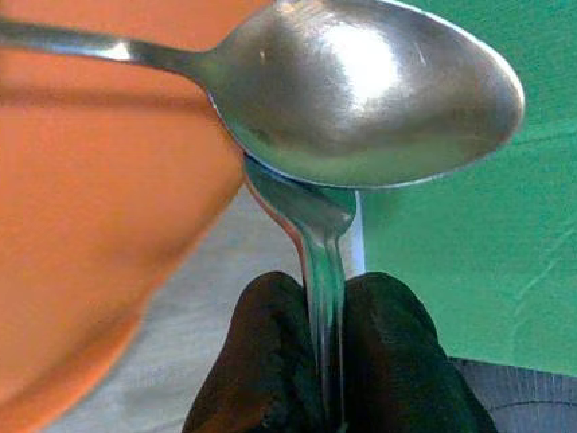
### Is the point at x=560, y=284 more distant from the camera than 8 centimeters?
yes

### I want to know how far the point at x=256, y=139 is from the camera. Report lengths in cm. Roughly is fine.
12 centimeters

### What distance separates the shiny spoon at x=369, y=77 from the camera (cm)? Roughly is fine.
13 centimeters

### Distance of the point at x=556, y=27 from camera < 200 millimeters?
yes

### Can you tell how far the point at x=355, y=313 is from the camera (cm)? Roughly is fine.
8 centimeters

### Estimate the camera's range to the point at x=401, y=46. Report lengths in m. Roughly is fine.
0.13 meters

